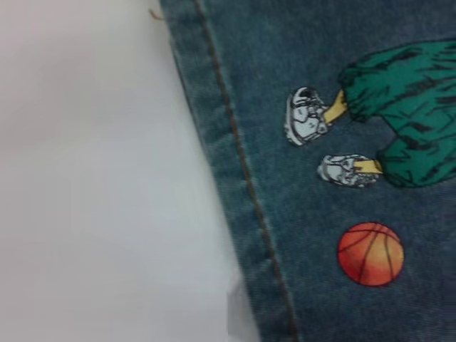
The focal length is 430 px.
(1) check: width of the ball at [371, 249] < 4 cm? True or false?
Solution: true
